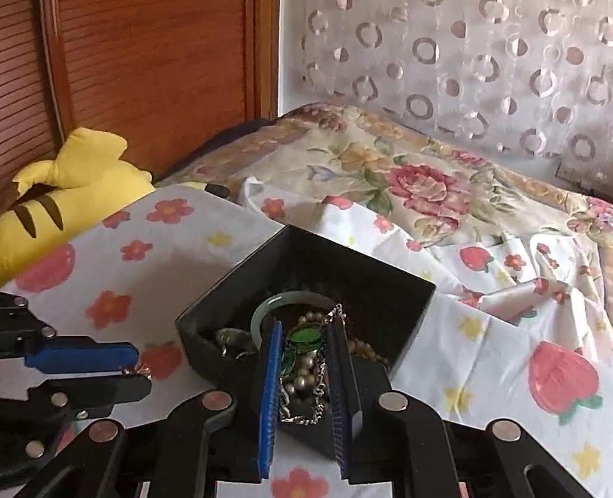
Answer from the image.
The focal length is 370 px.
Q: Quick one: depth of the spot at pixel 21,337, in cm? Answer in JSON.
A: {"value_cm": 13.6}
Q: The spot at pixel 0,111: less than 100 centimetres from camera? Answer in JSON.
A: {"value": true}
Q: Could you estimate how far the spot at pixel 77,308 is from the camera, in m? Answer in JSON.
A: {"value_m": 0.290}
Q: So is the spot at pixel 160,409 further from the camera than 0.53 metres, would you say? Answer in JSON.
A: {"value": false}
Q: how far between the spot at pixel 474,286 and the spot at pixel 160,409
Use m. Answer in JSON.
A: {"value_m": 0.639}
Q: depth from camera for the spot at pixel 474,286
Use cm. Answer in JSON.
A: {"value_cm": 68.9}
